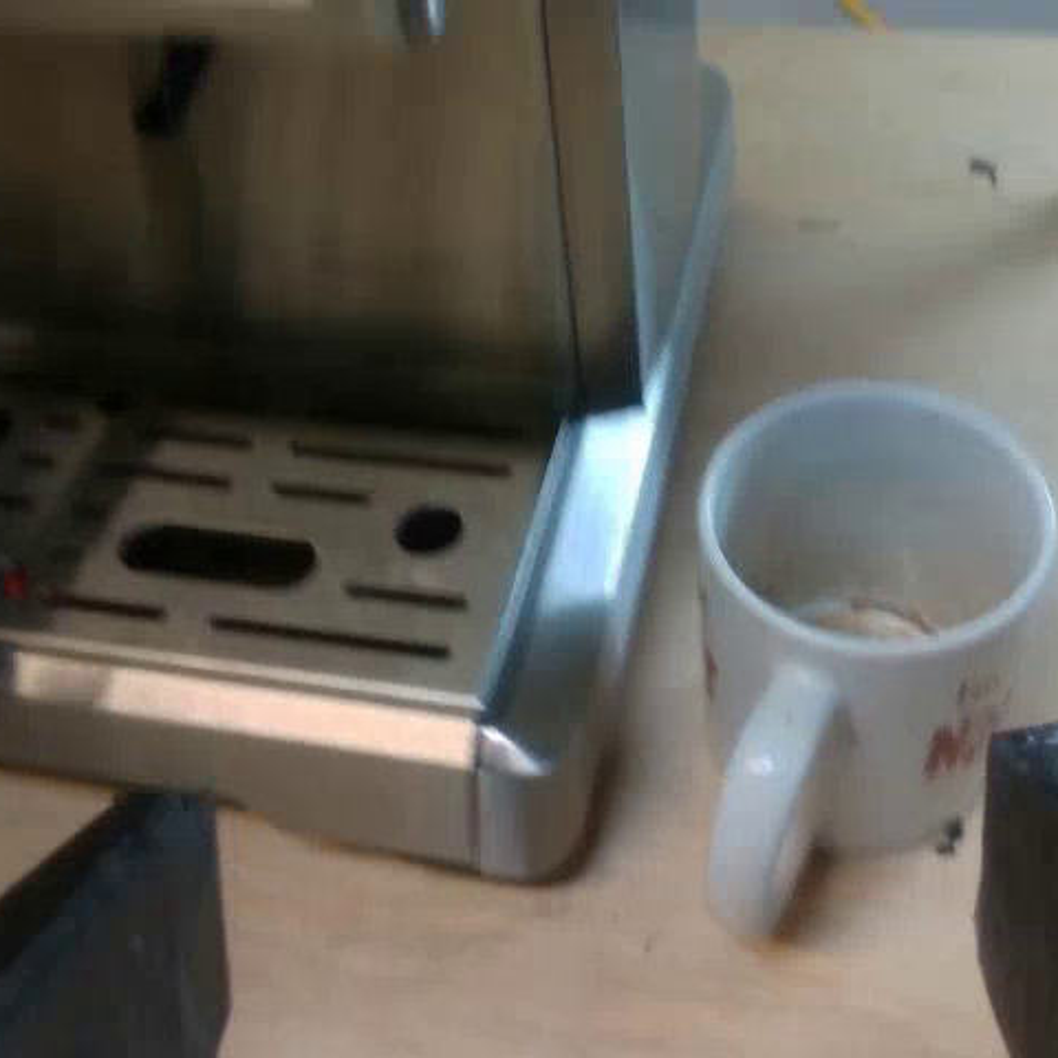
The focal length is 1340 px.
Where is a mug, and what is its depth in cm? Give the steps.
Position in the image: (876, 523)
Opposite edges: (874, 381), (886, 846)
Size in the image = sqrt((886 - 874)^2 + (846 - 381)^2) = 465 px
True size: about 12.1 cm
Distance = focal length * true size / size in the image = 1340 * 12.1 / 465 = 34.9 cm
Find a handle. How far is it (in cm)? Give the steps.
Position in the image: (779, 781)
Opposite edges: (727, 925), (815, 675)
Size in the image = sqrt((815 - 727)^2 + (925 - 675)^2) = 265 px
True size: about 6.1 cm
Distance = focal length * true size / size in the image = 1340 * 6.1 / 265 = 30.8 cm
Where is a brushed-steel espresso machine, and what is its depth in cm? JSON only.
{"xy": [274, 325], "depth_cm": 41.7}
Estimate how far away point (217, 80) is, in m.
0.35
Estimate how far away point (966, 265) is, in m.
0.51
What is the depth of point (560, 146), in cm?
34.9
